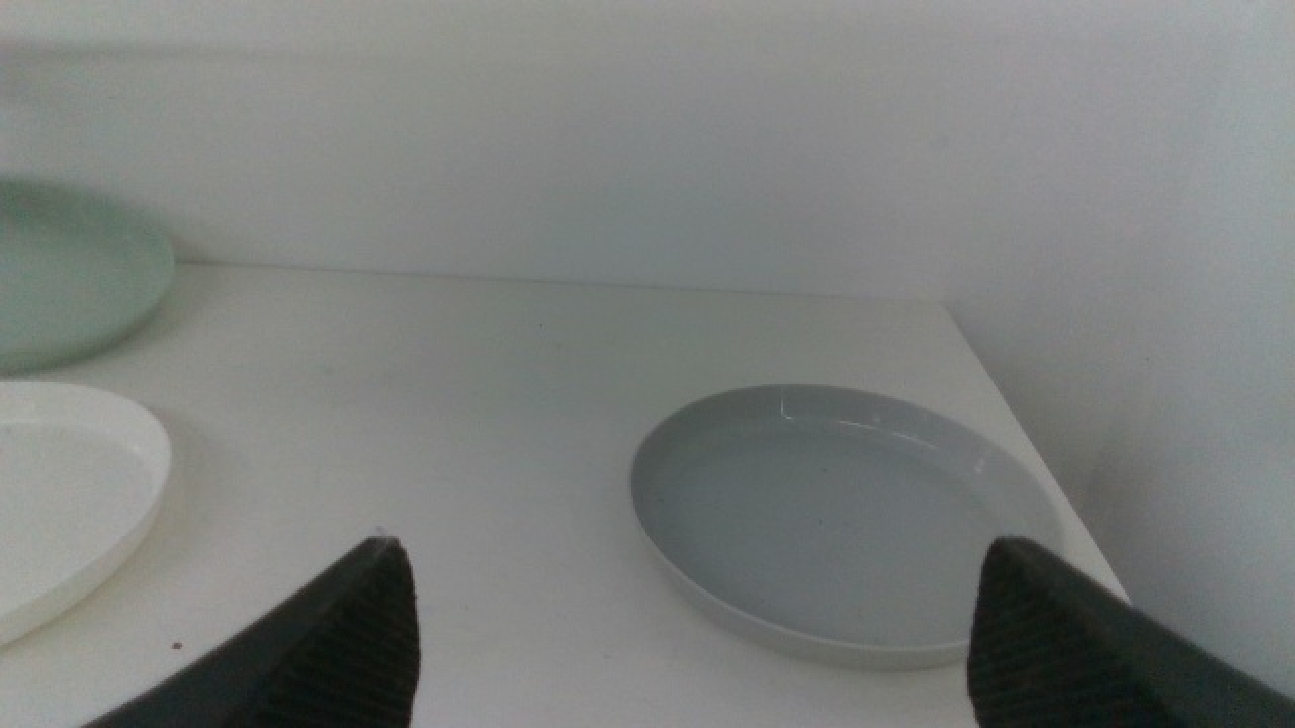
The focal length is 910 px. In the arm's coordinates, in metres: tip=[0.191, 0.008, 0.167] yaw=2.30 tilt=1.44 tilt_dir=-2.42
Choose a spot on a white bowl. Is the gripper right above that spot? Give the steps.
White bowl: pixel (59, 504)
Going straight down, the gripper lands: below the picture
Gap right in the picture ~ -0.238 m
Gap up in the picture ~ 0.221 m
Picture right, in the arm's axes = (cos(yaw), sin(yaw)) = (cos(2.30), sin(2.30)) = (-0.666, 0.746)
Picture up, in the arm's axes = (-sin(yaw), cos(yaw)) = (-0.746, -0.666)
Move = gap right * picture right + gap up * picture up = -0.238 * (-0.666, 0.746) + 0.221 * (-0.746, -0.666) = (-0.006, -0.325) m
Goal = tip + move = (0.191, 0.008) + (-0.006, -0.325) = (0.185, -0.317) m
Length of the move = sqrt((-0.006)**2 + (-0.325)**2) = 0.325 m
Lined up (within 0.02 m)? 0.325 >= 0.02, so no
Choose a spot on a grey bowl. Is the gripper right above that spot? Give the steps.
Grey bowl: pixel (840, 514)
Going straight down, the gripper lands: below the picture
Gap right in the picture ~ 0.094 m
Gap up in the picture ~ 0.245 m
Picture right, in the arm's axes = (cos(yaw), sin(yaw)) = (cos(2.30), sin(2.30)) = (-0.666, 0.746)
Picture up, in the arm's axes = (-sin(yaw), cos(yaw)) = (-0.746, -0.666)
Move = gap right * picture right + gap up * picture up = 0.094 * (-0.666, 0.746) + 0.245 * (-0.746, -0.666) = (-0.245, -0.093) m
Goal = tip + move = (0.191, 0.008) + (-0.245, -0.093) = (-0.054, -0.085) m
Length of the move = sqrt((-0.245)**2 + (-0.093)**2) = 0.262 m
Lined up (within 0.02 m)? 0.262 >= 0.02, so no
